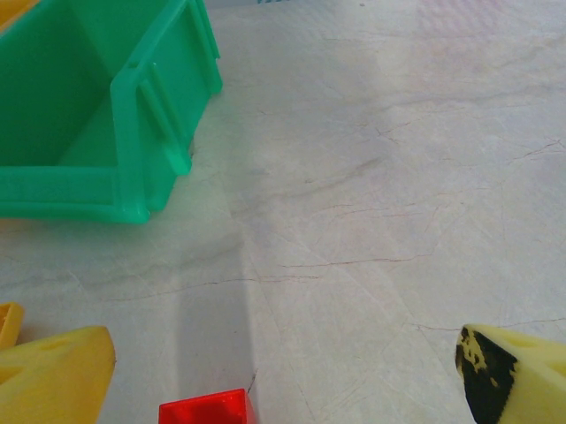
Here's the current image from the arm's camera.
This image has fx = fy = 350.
Laterally, the green bin at (88,132) lies away from the gripper tips by 15.3 cm to the left.
The gripper-frame vertical offset from the gripper line to the green bin at (88,132) comes out to 0.9 cm up.
The axial distance from the jaws to the green bin at (88,132) is 20.4 cm.
